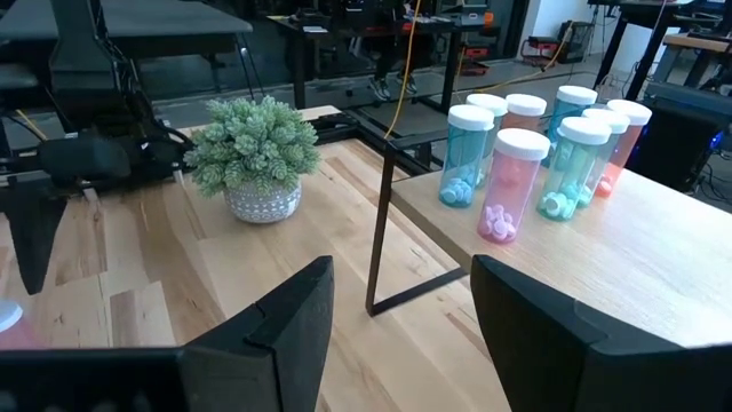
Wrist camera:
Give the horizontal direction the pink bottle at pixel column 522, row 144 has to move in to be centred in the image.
left
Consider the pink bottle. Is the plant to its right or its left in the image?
left
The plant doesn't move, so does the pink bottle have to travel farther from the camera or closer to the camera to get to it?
farther
